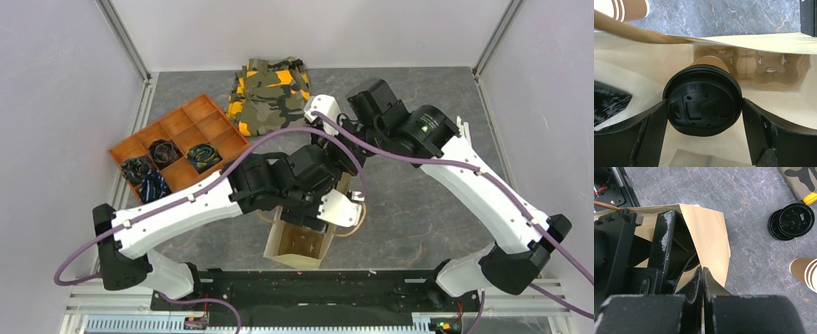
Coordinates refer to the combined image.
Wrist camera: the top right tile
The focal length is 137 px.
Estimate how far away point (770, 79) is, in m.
0.276
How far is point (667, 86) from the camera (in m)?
0.137
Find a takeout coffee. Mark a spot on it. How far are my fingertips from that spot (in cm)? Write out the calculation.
Where the fingertips would meet: pixel (705, 101), depth ~ 14.9 cm
Takeout coffee: pixel (702, 100), depth ~ 13.0 cm
Forward = object depth - fingertip depth = 13.0 - 14.9 = -1.9 cm
Right of the fingertips ~ -0.3 cm
Down from the fingertips ~ -0.2 cm
Total distance = sqrt(forward**2 + right**2 + down**2) = sqrt((-1.9)**2 + (-0.3)**2 + (-0.2)**2) = 1.9 cm
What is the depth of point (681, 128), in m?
0.143
